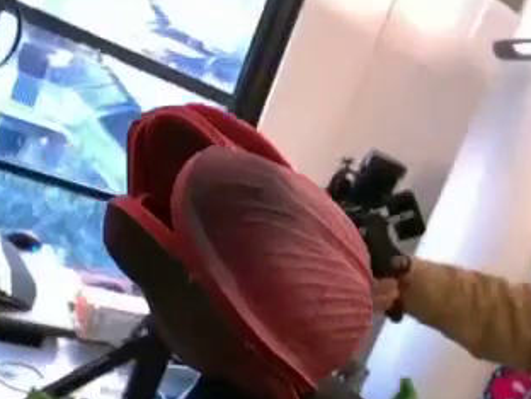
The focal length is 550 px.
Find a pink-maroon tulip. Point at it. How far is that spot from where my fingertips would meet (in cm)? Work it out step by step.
Where the fingertips would meet: pixel (265, 364), depth: about 11.0 cm
Pink-maroon tulip: pixel (252, 271), depth: about 8.5 cm
Forward = object depth - fingertip depth = 8.5 - 11.0 = -2.5 cm
Right of the fingertips: about -0.4 cm
Down from the fingertips: about -1.8 cm
Straight-line distance = sqrt(forward^2 + right^2 + down^2) = sqrt((-2.5)^2 + (-0.4)^2 + (-1.8)^2) = 3.1 cm
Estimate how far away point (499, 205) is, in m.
2.98
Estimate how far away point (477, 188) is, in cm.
309.3
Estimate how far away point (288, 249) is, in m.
0.09
